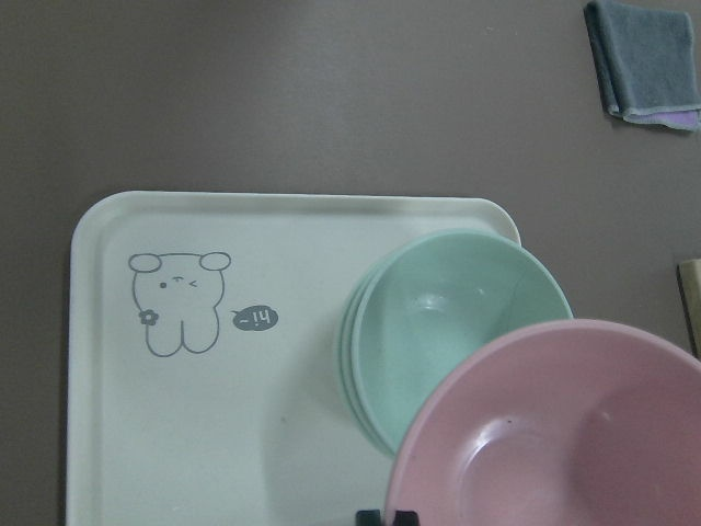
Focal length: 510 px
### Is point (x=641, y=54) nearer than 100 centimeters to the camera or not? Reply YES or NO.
YES.

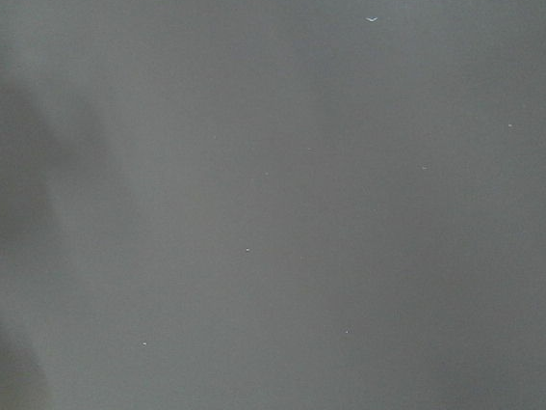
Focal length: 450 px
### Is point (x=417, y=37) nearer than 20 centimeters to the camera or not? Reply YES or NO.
NO.

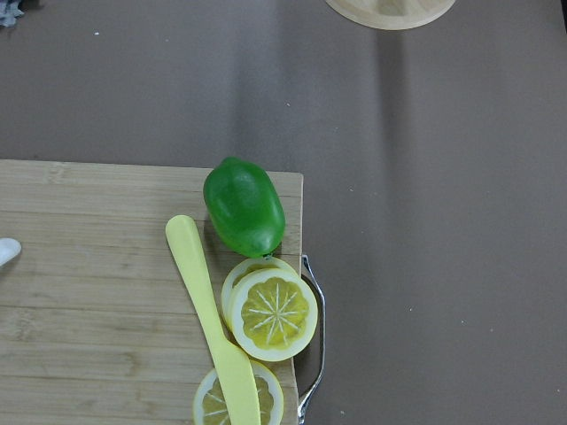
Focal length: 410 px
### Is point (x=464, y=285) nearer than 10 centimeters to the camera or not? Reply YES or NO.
NO.

